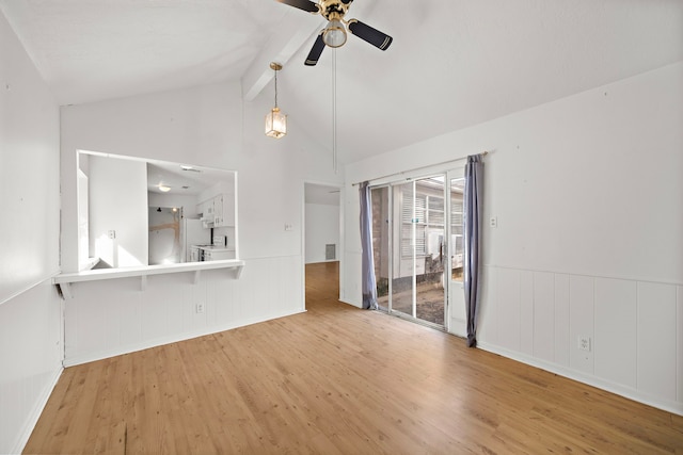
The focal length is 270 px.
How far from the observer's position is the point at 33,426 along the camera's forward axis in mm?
1829

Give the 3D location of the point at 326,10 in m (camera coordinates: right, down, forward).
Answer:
(-0.10, -1.36, 1.68)

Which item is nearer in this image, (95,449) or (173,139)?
(95,449)

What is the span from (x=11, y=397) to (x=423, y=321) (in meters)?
3.87

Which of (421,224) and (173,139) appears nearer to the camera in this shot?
(173,139)

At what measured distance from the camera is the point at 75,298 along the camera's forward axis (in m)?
2.71

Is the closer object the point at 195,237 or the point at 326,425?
the point at 326,425

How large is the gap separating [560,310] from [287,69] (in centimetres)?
396

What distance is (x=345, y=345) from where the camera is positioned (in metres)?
3.13

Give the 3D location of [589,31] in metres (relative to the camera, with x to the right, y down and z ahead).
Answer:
(1.81, -1.43, 1.96)

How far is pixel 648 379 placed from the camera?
209 cm

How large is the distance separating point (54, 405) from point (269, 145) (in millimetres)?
3467

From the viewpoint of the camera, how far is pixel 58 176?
2.54m

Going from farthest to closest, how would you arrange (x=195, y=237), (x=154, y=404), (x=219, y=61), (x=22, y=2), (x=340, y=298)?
(x=195, y=237) → (x=340, y=298) → (x=219, y=61) → (x=154, y=404) → (x=22, y=2)

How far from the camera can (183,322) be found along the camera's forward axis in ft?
10.9

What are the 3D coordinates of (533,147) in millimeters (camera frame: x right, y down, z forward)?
(1918, -801, 2689)

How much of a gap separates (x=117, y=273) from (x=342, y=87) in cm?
324

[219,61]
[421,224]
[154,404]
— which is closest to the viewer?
[154,404]

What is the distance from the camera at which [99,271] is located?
281 cm

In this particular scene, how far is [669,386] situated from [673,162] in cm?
167

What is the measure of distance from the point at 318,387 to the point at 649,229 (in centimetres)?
293

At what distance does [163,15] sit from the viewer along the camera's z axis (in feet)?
6.35

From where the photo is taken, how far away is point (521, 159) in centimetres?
277
